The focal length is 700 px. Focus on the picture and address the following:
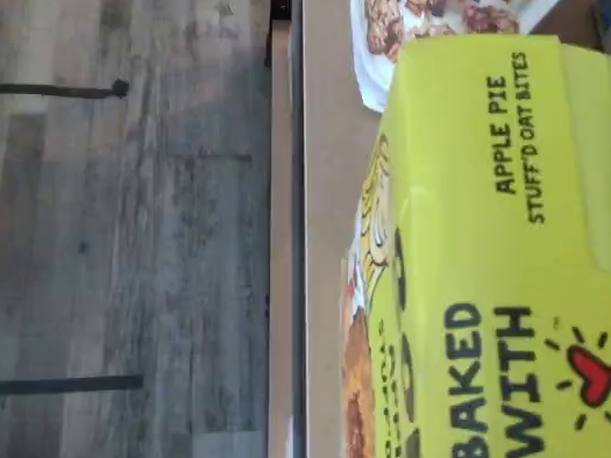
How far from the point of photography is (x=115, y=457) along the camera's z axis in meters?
0.941

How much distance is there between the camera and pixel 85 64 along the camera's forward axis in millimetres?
1171

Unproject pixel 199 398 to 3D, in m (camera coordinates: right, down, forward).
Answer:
(-0.147, 0.235, 0.978)

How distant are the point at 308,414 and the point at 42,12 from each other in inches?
43.95

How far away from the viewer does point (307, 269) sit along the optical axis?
0.297 m

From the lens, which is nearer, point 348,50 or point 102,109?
point 348,50

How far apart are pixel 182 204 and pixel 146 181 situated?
0.220ft

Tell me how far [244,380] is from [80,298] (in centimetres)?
26.4

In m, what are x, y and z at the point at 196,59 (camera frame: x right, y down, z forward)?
(-0.183, -0.283, 1.190)

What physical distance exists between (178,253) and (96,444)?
0.943 feet

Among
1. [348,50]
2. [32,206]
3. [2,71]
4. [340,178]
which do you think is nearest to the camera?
[340,178]

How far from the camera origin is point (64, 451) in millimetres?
940

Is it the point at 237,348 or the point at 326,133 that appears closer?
the point at 326,133

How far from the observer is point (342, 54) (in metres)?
0.338

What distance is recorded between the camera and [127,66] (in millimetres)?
1175

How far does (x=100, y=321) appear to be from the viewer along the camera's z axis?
1010 millimetres

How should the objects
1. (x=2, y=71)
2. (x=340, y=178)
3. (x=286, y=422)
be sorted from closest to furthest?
(x=340, y=178), (x=286, y=422), (x=2, y=71)

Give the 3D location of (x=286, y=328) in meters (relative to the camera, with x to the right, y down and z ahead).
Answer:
(-0.025, 0.135, 0.953)

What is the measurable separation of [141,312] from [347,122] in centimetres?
75.9

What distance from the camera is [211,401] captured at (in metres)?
0.978

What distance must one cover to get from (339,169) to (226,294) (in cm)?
74.5

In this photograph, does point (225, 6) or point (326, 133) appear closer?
point (326, 133)

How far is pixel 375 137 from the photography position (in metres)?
0.323
